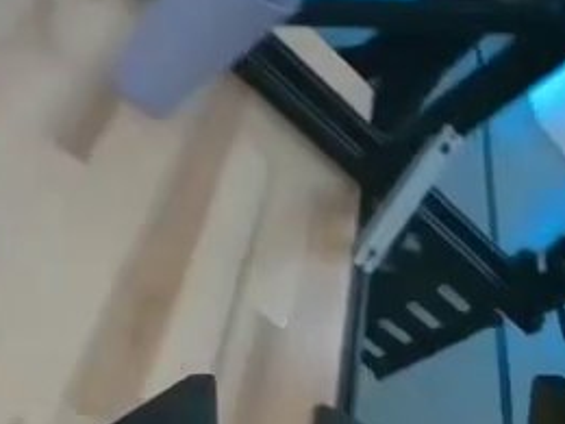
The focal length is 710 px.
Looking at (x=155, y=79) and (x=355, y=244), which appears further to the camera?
(x=355, y=244)

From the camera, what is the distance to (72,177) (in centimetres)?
44.5

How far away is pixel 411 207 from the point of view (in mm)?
639

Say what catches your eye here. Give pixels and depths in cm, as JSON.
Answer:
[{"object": "small purple cup", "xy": [201, 16], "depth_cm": 47.0}]

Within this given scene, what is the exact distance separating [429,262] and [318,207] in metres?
0.179

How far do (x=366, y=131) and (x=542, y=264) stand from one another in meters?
0.250

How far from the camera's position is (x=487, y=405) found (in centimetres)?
236.3

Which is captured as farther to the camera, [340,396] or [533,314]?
[533,314]

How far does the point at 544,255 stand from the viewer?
76.8 centimetres

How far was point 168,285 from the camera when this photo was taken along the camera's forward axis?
1.476 feet

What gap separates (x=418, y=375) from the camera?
216.8 centimetres

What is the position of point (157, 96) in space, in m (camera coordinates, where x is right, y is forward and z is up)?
(-0.089, 0.521, 0.081)

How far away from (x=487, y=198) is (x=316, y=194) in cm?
281.1

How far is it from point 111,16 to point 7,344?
30.0 centimetres

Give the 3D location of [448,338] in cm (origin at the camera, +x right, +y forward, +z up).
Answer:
(19.2, 79.2, -14.5)

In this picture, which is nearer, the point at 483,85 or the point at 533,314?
the point at 483,85

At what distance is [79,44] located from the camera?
20.40 inches

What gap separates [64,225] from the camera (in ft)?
1.375
